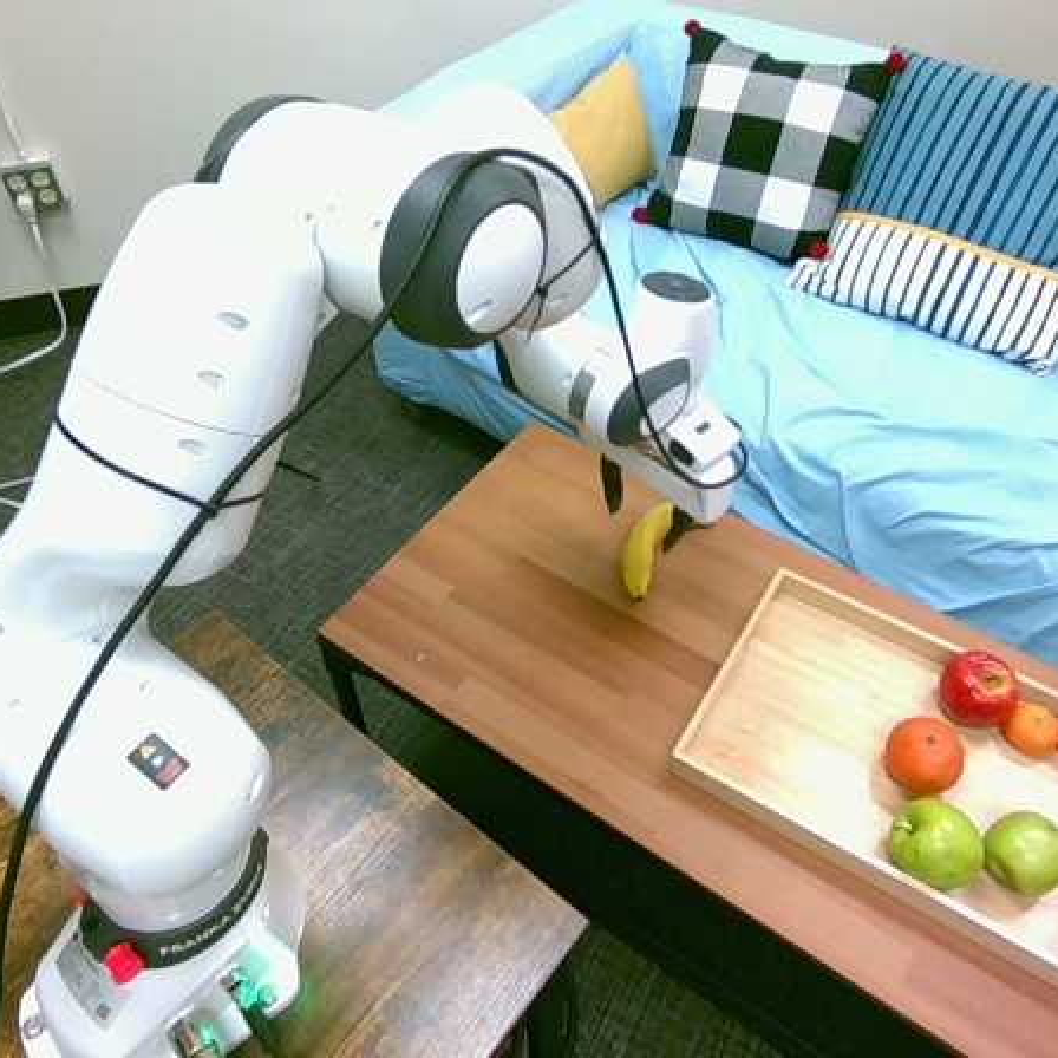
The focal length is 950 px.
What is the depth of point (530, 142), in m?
0.58
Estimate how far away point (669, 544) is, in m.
1.11
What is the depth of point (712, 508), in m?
1.00
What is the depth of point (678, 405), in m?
0.91
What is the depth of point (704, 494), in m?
0.99
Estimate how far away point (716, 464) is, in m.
0.99
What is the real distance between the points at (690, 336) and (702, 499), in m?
0.19
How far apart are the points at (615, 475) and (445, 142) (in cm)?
59.5
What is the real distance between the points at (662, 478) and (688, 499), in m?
0.04
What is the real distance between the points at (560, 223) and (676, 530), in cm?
54.5
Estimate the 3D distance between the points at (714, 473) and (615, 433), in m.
0.16
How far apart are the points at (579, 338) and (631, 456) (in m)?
0.22
